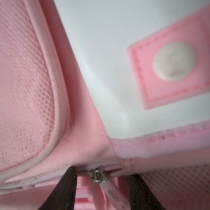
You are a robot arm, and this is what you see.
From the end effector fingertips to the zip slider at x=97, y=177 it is 1.2 cm.
